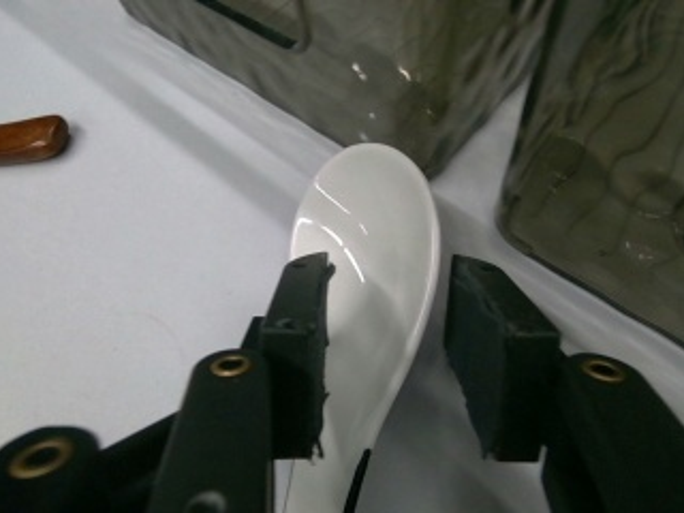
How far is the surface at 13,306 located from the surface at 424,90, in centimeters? 12.3 centimeters
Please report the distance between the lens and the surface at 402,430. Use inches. 4.0 inches
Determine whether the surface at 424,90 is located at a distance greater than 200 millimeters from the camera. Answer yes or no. no
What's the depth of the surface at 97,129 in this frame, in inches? 6.2 inches
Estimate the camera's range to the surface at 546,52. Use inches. 3.0 inches
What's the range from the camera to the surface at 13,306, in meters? 0.128 meters
